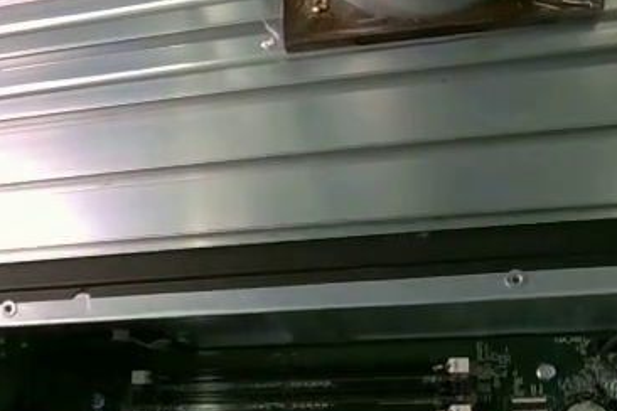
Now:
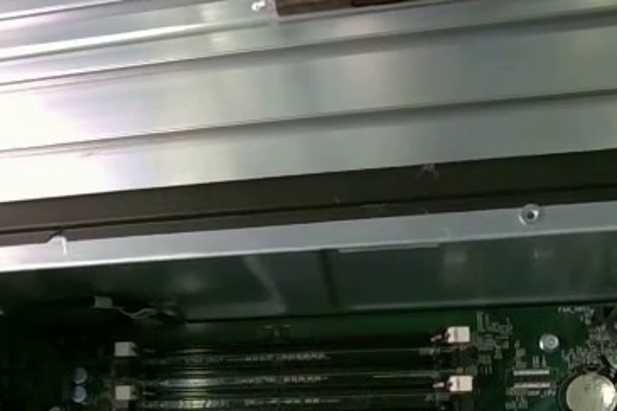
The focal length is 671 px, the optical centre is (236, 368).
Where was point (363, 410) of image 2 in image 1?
out of view
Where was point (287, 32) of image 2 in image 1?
[295, 69]
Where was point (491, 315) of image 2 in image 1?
[490, 345]
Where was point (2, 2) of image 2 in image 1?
[22, 39]
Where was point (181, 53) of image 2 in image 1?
[193, 89]
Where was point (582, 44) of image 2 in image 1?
[580, 82]
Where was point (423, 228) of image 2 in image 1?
[419, 290]
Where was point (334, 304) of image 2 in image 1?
[340, 335]
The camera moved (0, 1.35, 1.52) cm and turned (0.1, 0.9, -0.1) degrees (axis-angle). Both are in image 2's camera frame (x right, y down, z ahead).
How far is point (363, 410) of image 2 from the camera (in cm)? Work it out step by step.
Match in image 1: out of view, so can't triangulate
Estimated depth ≈ 30.8 cm
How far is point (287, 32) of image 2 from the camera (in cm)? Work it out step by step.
Match in image 1: (295, 69)
Lens distortion: small
With the camera's turn undone = (295, 69) rotated by (-0.1, -0.9, 0.1) degrees = (285, 71)
Parallax in y = 71 − 32 = 39 px
Pixels from centre = 71 − 368 = -297 px
Depth = (focal length × move down − pixels from centre × move ahead) ÷ parallax = (671 × 1.35 − (-297) × 1.52) ÷ 39 = (905.85 − (-451.44)) ÷ 39 = 1357.29 ÷ 39 = 34.8 cm
